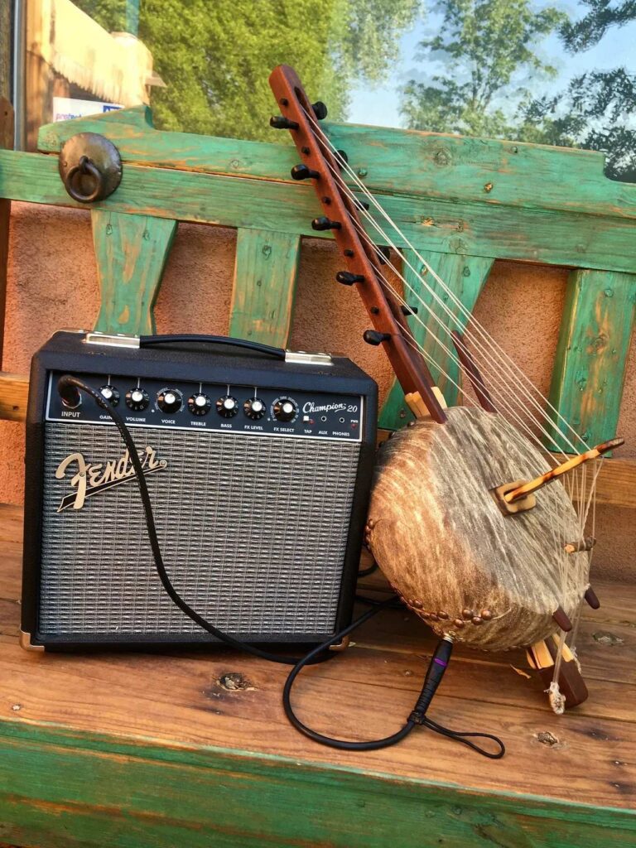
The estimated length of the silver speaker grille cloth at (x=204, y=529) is 31.4 centimetres.
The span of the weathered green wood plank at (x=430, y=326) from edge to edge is 8.5 centimetres.
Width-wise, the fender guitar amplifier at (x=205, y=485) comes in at 36.1 centimetres.
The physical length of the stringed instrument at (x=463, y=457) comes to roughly 73.4 centimetres.
